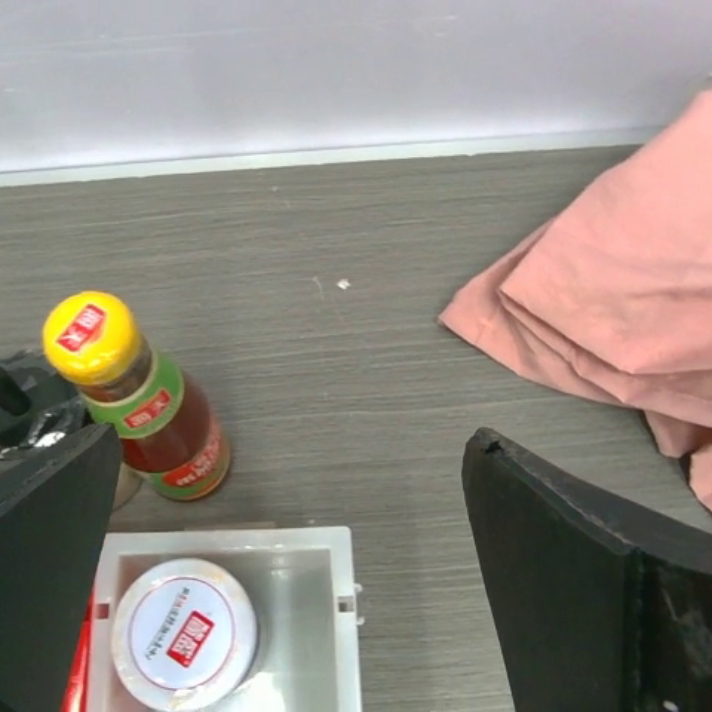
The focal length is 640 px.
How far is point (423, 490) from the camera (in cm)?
38.7
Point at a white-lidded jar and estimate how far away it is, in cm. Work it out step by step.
Pixel: (186, 619)
Edges: (111, 634), (257, 634)
Span in pixels = 257 - 111 = 146 px
True span ≈ 6.2 cm
Distance = focal length × true span / span in pixels = 640 × 6.2 / 146 = 27.2 cm
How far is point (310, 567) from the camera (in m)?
0.311
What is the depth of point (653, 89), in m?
0.470
